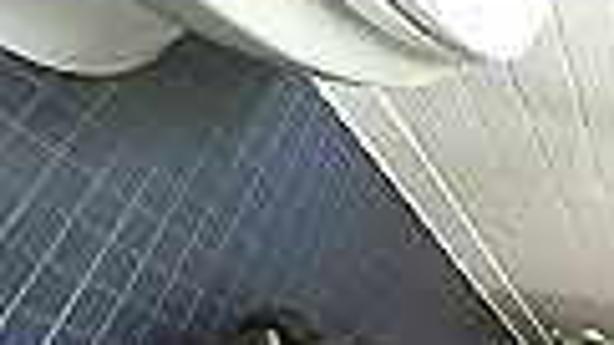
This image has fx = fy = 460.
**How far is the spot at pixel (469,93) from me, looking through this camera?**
72.7 cm

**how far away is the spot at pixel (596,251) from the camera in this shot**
100.8 cm

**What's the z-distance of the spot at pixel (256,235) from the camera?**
75.6 cm

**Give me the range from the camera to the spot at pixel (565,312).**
139.3 cm

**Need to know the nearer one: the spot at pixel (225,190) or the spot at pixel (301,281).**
the spot at pixel (225,190)

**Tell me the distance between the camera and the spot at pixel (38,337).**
51.4 cm

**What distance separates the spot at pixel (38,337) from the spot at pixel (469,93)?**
67.5 cm

